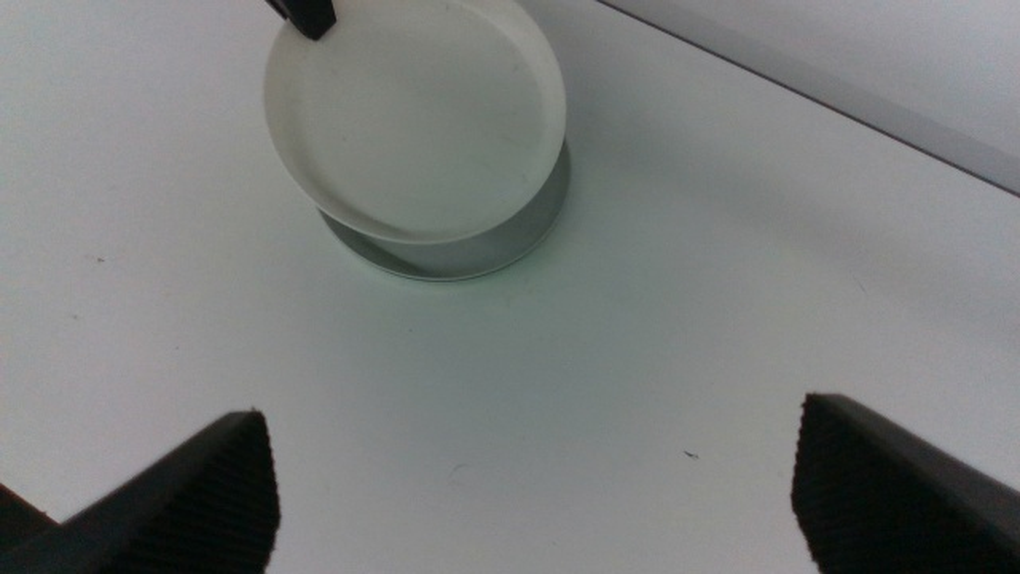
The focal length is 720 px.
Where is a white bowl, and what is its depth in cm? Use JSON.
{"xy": [413, 120], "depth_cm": 45.9}
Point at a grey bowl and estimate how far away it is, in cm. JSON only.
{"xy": [478, 257], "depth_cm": 49.7}
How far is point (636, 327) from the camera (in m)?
0.488
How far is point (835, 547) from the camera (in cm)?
10.6
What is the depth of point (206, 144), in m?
0.520
